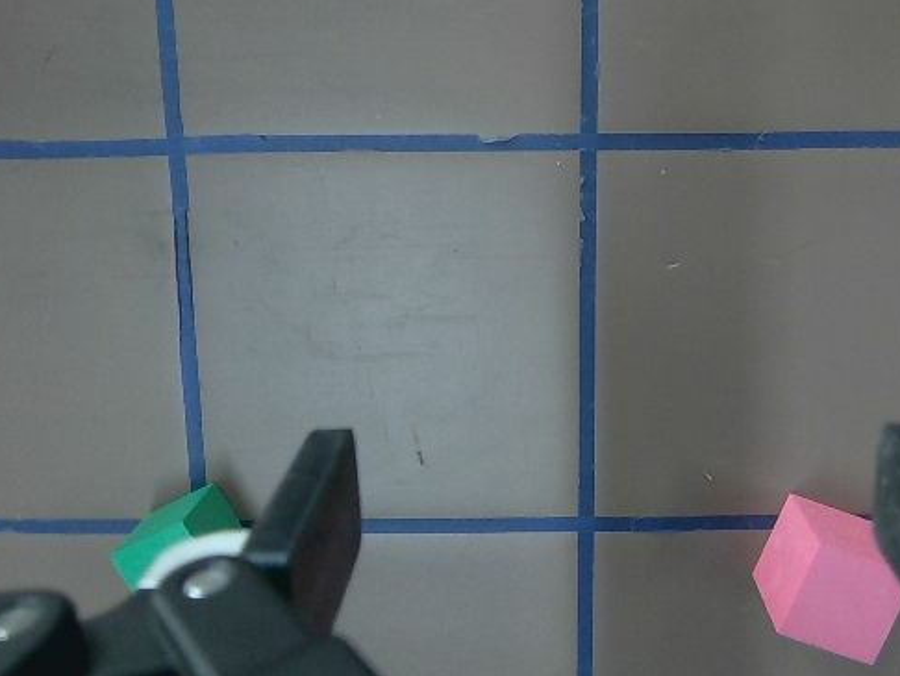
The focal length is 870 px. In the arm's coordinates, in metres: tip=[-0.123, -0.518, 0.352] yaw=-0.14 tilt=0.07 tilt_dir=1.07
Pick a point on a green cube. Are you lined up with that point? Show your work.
Green cube: at (199, 513)
Where the gripper would land: (572, 218)
Gap right in the image ≈ -0.218 m
Gap up in the image ≈ -0.167 m
Image right, in the arm's axes = (cos(yaw), sin(yaw)) = (cos(-0.14), sin(-0.14)) = (0.990, -0.140)
Image up, in the arm's axes = (-sin(yaw), cos(yaw)) = (0.140, 0.990)
Move = gap right × image right + gap up × image up = -0.218 × (0.990, -0.140) + (-0.167) × (0.140, 0.990) = (-0.239, -0.135) m
Goal = tip + move = (-0.123, -0.518) + (-0.239, -0.135) = (-0.362, -0.653) m
Length of the move = √((-0.239)² + (-0.135)²) = 0.274 m
Lined up (within 0.02 m)? 0.274 ≥ 0.02, so no
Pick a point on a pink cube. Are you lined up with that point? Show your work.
Pink cube: at (832, 597)
Where the gripper would land: (572, 218)
Gap right in the image ≈ 0.140 m
Gap up in the image ≈ -0.203 m
Image right, in the arm's axes = (cos(yaw), sin(yaw)) = (cos(-0.14), sin(-0.14)) = (0.990, -0.140)
Image up, in the arm's axes = (-sin(yaw), cos(yaw)) = (0.140, 0.990)
Move = gap right × image right + gap up × image up = 0.140 × (0.990, -0.140) + (-0.203) × (0.140, 0.990) = (0.110, -0.221) m
Goal = tip + move = (-0.123, -0.518) + (0.110, -0.221) = (-0.013, -0.739) m
Length of the move = √(0.110² + (-0.221)²) = 0.247 m
Lined up (within 0.02 m)? 0.247 ≥ 0.02, so no
